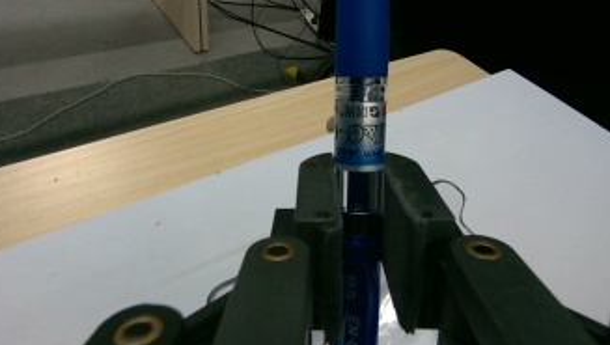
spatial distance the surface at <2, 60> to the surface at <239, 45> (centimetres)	87
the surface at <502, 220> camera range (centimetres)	32
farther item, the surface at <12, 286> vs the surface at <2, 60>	surface at <2, 60>
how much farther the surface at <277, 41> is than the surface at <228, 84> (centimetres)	25
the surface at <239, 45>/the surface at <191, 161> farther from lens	surface at <239, 45>
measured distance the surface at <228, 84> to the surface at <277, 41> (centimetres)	39
